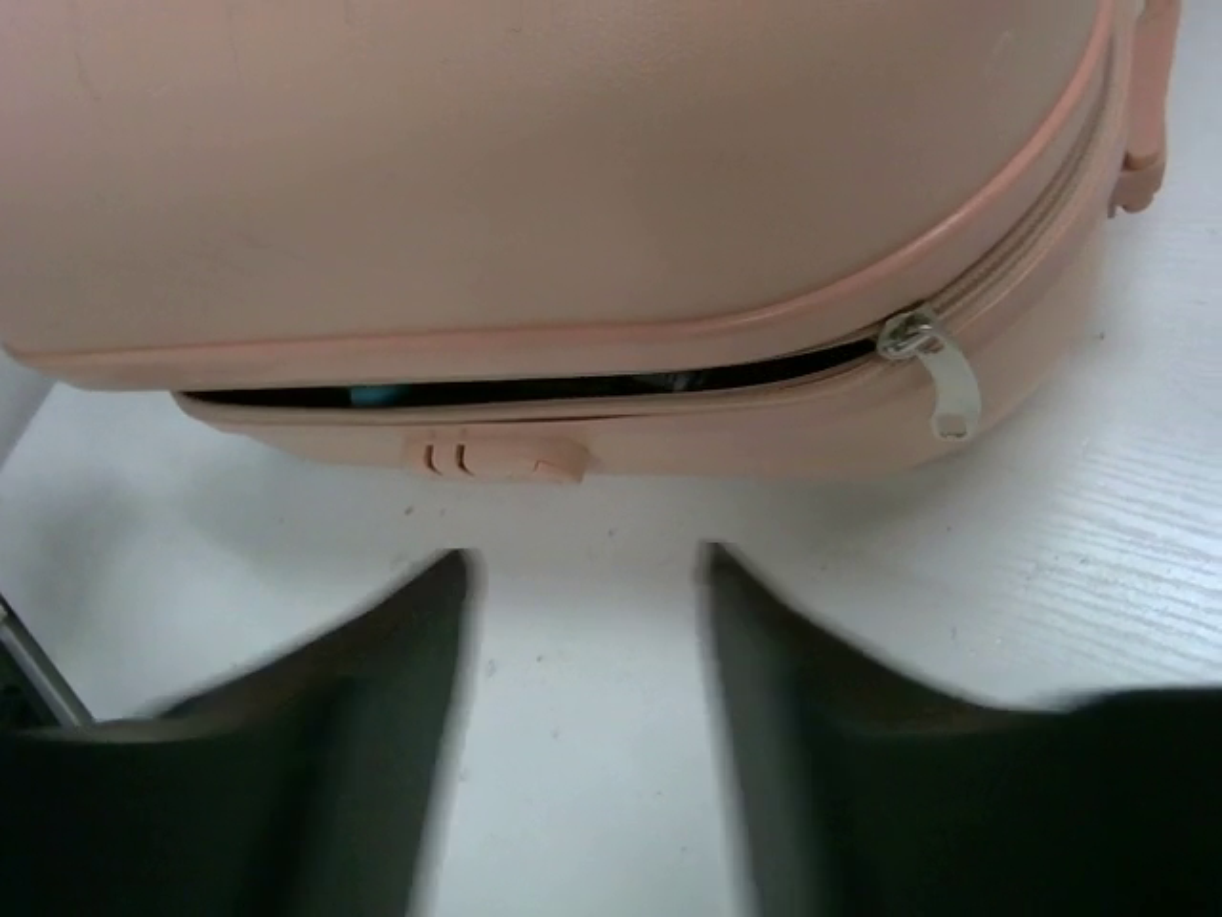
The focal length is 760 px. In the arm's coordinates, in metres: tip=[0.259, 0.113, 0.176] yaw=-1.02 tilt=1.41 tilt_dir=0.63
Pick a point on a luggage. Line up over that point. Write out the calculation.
Luggage: pixel (482, 239)
Spot straight below the gripper: (807, 708)
Offset right in the picture ~ -0.013 m
Offset up in the picture ~ 0.069 m
Picture right, in the arm's axes = (cos(yaw), sin(yaw)) = (cos(-1.02), sin(-1.02)) = (0.523, -0.852)
Picture up, in the arm's axes = (-sin(yaw), cos(yaw)) = (0.852, 0.523)
Move = offset right * picture right + offset up * picture up = -0.013 * (0.523, -0.852) + 0.069 * (0.852, 0.523) = (0.052, 0.047) m
Goal = tip + move = (0.259, 0.113) + (0.052, 0.047) = (0.311, 0.160) m
Length of the move = sqrt(0.052**2 + 0.047**2) = 0.070 m
Lined up to begin with (within 0.02 m)? 0.070 >= 0.02, so no
